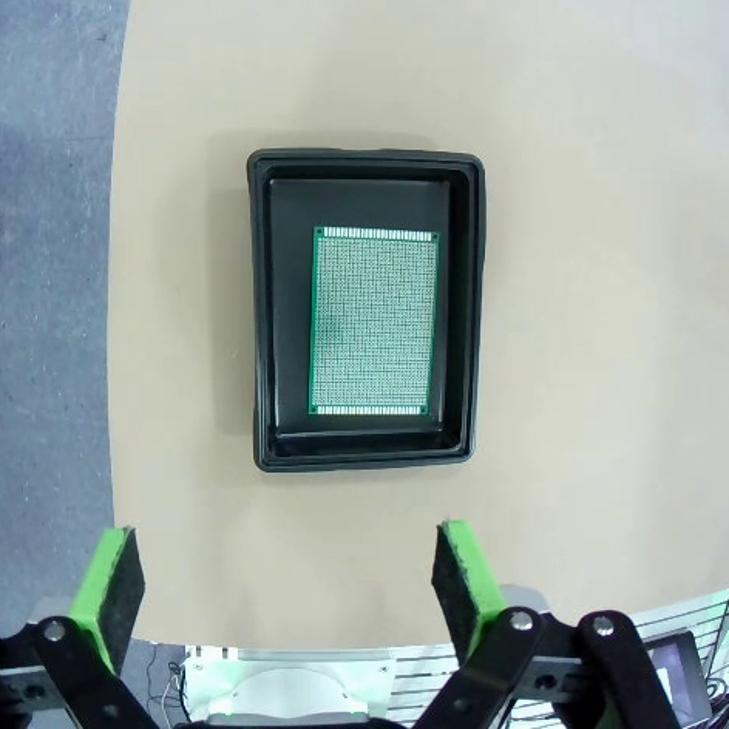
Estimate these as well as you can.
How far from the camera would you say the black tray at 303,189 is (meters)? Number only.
0.327
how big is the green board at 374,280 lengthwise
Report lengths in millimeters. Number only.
119
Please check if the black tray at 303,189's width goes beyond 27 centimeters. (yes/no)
No.
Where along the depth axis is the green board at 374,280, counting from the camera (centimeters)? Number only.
34.2
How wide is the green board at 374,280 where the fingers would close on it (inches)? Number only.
3.1
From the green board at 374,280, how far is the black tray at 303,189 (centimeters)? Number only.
7.2
